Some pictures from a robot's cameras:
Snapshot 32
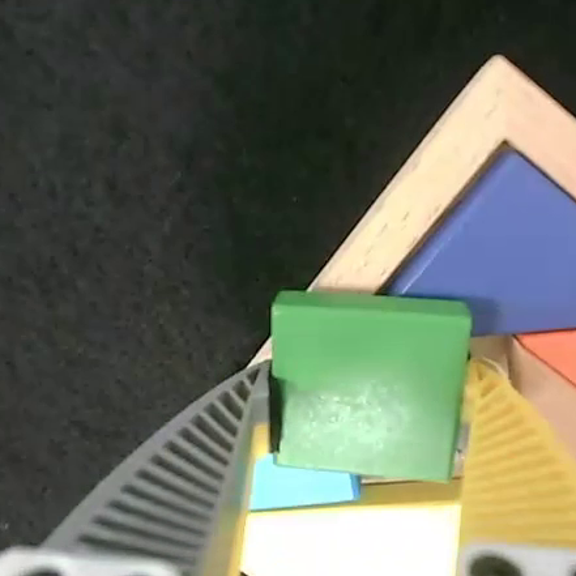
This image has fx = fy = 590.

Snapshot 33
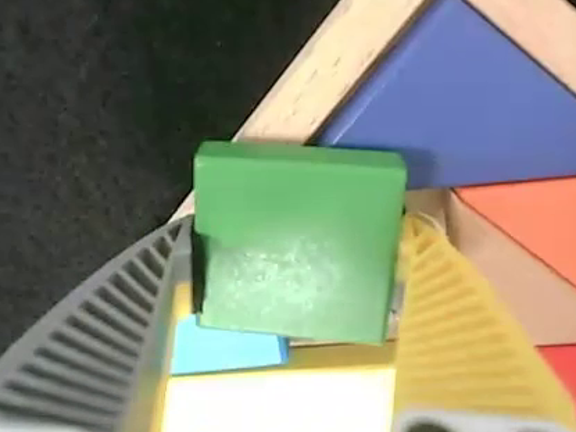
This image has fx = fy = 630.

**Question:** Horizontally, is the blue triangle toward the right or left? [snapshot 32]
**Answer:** right

